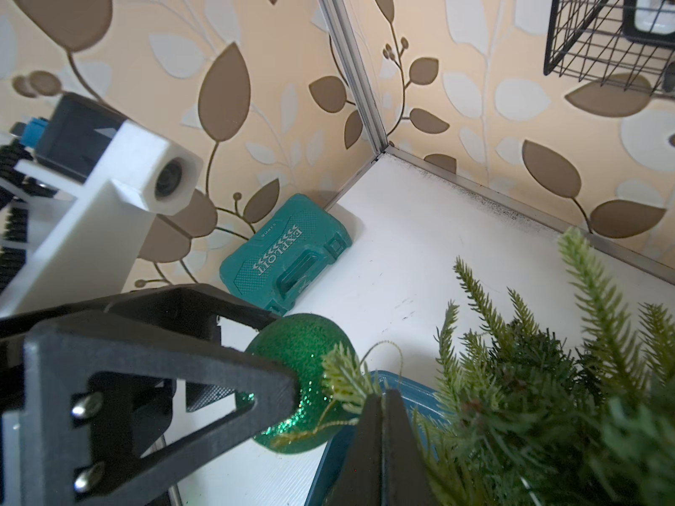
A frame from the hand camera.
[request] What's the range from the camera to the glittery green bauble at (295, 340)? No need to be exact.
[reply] Approximately 12 cm.
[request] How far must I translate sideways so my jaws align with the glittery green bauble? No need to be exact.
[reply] 4 cm left.
